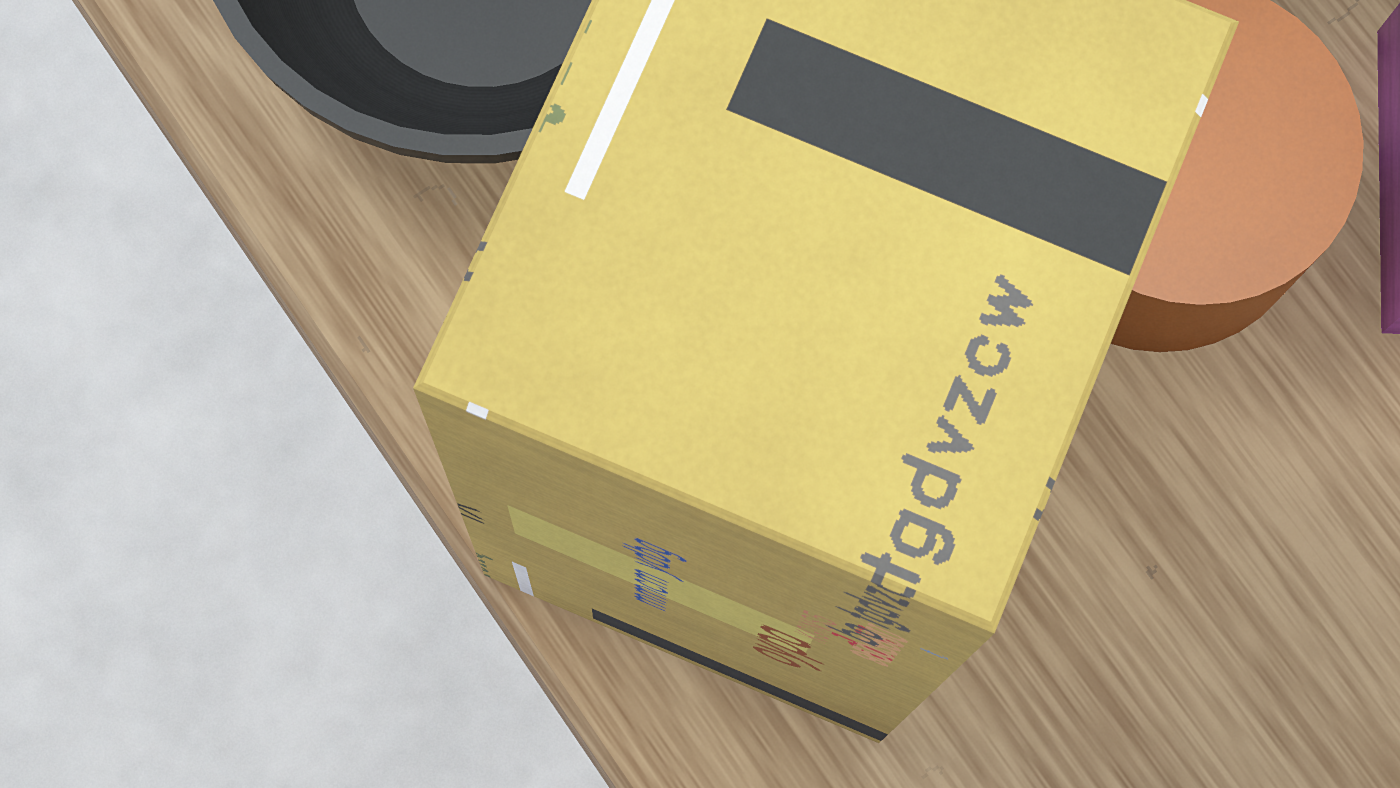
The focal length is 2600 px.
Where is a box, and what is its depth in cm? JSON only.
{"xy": [808, 321], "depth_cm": 26.0}
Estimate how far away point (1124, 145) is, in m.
0.265
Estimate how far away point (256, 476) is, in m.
1.167
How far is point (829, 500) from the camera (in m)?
0.257
